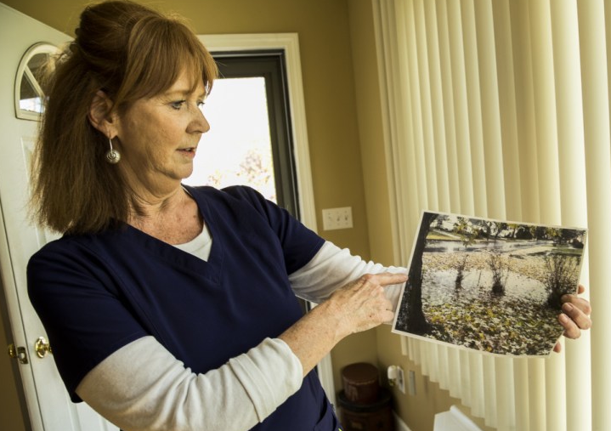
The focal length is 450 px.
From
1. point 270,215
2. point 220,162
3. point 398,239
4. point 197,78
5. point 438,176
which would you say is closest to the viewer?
point 197,78

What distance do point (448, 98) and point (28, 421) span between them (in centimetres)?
186

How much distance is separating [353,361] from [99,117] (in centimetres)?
224

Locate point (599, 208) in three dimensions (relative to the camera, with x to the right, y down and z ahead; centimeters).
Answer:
(69, -2, 106)

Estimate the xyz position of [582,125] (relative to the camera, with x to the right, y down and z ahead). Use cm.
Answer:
(68, -22, 111)

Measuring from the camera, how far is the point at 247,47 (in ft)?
7.81

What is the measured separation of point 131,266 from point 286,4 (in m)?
2.06

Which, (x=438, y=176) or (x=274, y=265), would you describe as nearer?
(x=274, y=265)

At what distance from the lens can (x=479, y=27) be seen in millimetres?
1372

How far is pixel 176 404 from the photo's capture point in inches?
25.2

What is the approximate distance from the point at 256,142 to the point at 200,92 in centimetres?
170

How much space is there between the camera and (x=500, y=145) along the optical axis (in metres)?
1.38

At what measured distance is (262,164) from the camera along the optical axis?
8.53 feet

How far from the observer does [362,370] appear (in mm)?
2580

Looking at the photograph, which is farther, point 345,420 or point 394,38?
point 345,420

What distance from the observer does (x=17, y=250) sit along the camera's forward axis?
61.3 inches

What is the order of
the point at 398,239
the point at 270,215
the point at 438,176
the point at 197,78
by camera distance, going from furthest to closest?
1. the point at 398,239
2. the point at 438,176
3. the point at 270,215
4. the point at 197,78

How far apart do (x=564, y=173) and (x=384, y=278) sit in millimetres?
595

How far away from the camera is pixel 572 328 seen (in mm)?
879

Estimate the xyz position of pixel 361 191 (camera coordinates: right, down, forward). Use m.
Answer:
(0.33, -0.14, 2.60)

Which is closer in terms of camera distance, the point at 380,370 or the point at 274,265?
the point at 274,265

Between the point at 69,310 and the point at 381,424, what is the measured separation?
218 cm

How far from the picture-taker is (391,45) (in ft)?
6.37
